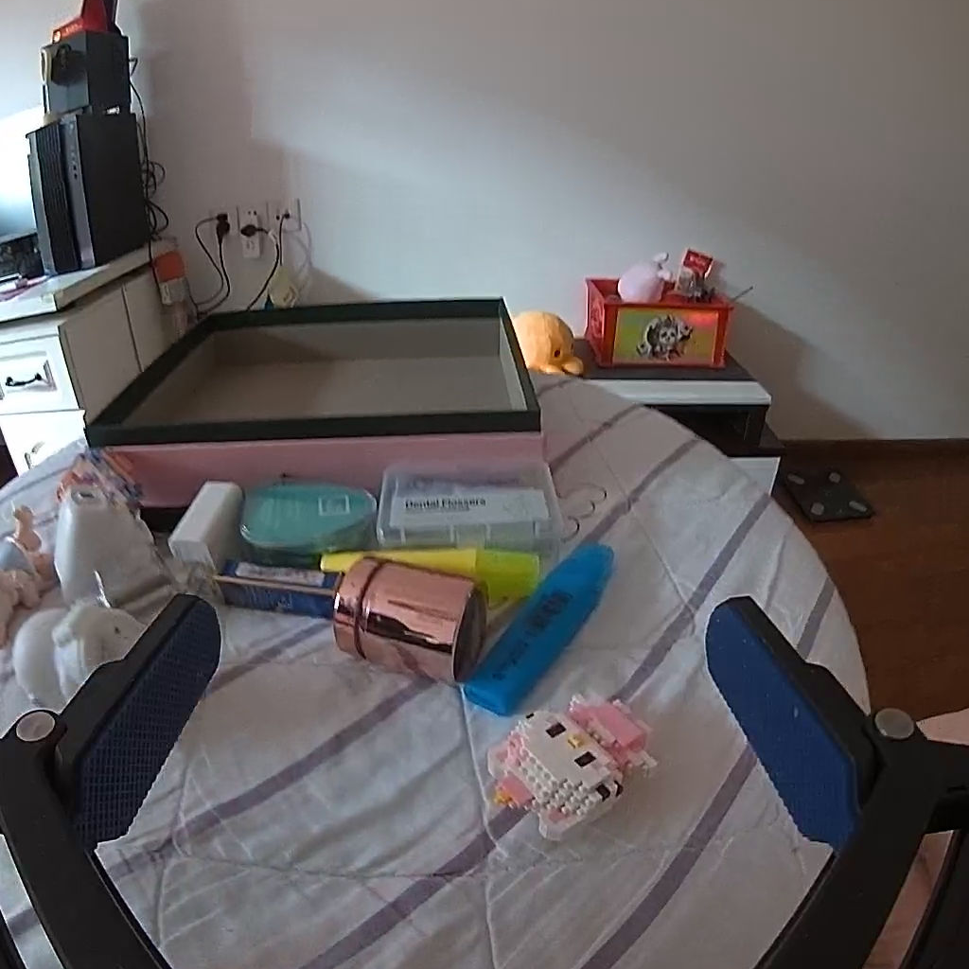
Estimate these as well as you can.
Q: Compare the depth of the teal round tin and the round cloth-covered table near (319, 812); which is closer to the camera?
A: Pretty sure it's the round cloth-covered table.
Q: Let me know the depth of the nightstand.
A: It's 1247 mm away.
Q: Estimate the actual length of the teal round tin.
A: I make the teal round tin about 69 mm.
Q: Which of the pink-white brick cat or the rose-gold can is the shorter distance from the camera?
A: The pink-white brick cat is closest.
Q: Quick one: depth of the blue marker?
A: 228 mm, roughly.
